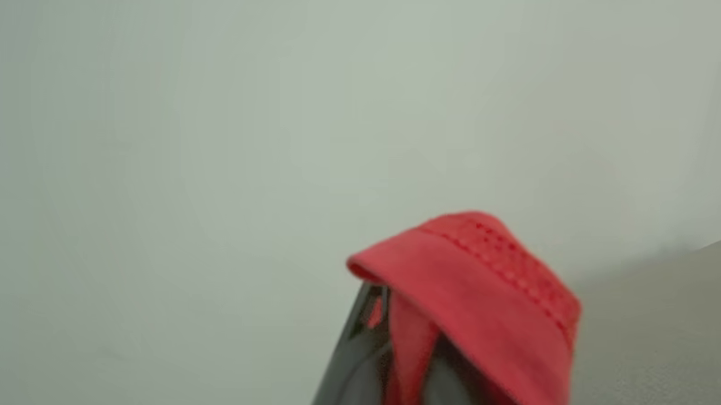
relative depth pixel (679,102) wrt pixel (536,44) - 23.9 centimeters
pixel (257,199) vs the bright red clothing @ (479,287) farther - pixel (257,199)
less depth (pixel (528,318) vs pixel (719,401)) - pixel (528,318)
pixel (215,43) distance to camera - 50.0 centimeters
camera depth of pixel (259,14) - 51.4 centimeters
